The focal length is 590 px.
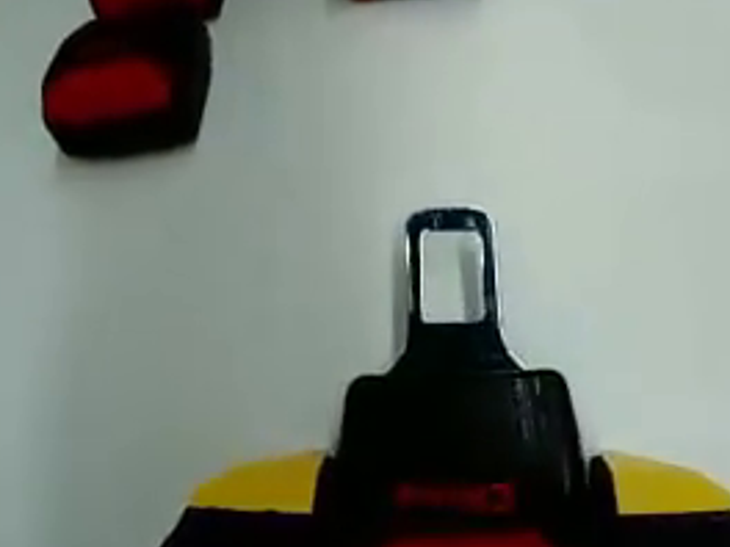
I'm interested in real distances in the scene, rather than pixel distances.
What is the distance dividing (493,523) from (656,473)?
0.032 metres

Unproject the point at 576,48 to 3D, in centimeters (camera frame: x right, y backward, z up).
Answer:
(7.2, -18.3, 7.8)

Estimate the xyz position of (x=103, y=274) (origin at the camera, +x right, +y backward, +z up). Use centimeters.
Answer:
(-8.0, -16.7, -0.2)

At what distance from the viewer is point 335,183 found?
170 mm

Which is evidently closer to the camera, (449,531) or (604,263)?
(449,531)

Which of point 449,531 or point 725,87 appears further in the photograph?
point 725,87

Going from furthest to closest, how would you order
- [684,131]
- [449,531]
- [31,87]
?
[31,87] → [684,131] → [449,531]

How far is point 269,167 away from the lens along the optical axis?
0.175 metres

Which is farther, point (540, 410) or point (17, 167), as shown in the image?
point (17, 167)

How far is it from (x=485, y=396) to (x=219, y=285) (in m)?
0.081

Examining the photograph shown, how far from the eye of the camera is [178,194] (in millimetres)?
174

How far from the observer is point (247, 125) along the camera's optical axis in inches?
7.16

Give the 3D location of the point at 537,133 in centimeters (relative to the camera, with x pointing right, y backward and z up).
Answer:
(5.3, -17.1, 4.3)

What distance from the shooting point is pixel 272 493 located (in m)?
0.099

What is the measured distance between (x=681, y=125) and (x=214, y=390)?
6.47 inches

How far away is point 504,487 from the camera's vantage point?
0.106m

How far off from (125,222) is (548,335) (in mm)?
129

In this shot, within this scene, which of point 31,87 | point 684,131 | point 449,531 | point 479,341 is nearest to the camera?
point 449,531

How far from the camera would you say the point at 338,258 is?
161mm

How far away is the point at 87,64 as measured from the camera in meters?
0.157

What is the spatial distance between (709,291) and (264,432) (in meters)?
0.128

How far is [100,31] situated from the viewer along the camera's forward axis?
0.161 m

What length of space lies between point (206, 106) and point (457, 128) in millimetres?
81
